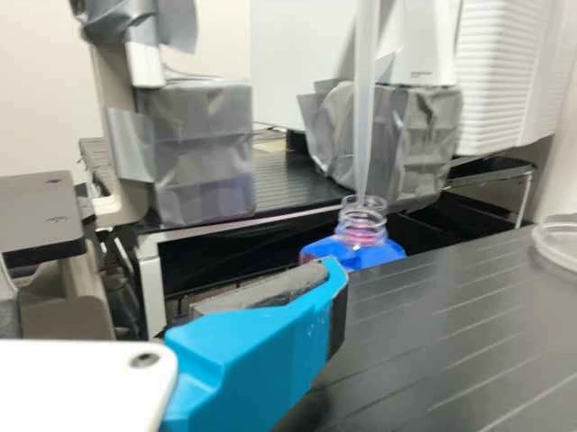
How far does the bottle lie from the point of view of this shot? In centimetres, please. Not visible? Then just say "can't see it". Answer: 30.8 centimeters from the camera.
For this image, determine the depth of the point at 389,68. In centimetres, please. Answer: 43.0 centimeters or so.
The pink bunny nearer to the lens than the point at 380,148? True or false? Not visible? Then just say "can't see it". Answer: can't see it
What's nearer the camera in this picture, the point at 524,327 or the point at 214,231? Answer: Closer: the point at 524,327
